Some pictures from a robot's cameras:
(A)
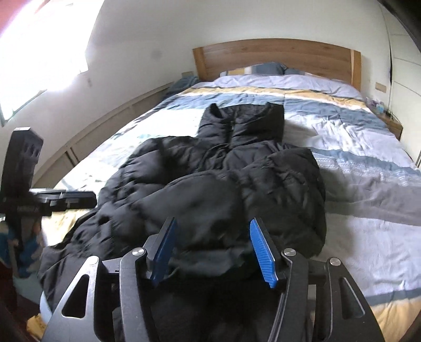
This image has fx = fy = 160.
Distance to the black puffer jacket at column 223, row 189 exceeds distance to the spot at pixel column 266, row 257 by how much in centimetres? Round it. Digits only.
14
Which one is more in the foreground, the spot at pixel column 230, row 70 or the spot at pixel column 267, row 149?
spot at pixel column 267, row 149
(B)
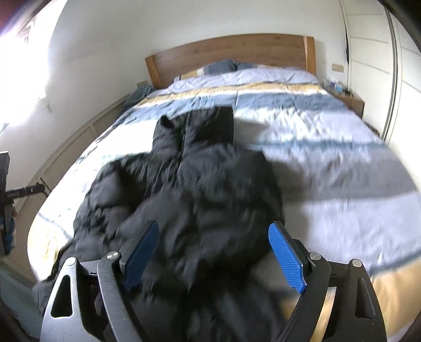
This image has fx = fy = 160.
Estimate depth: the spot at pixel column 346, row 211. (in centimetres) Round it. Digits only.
26
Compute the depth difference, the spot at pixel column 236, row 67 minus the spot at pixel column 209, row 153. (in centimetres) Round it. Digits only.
90
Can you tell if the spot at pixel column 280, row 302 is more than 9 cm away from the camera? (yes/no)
yes
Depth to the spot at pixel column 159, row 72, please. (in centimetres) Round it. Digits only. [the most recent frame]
147
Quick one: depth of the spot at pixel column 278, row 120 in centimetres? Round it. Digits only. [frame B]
59
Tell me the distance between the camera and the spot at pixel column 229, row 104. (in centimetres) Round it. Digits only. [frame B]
82
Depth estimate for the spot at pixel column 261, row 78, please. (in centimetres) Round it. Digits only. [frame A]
118
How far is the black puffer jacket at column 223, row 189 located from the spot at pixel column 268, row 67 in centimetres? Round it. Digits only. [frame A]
156
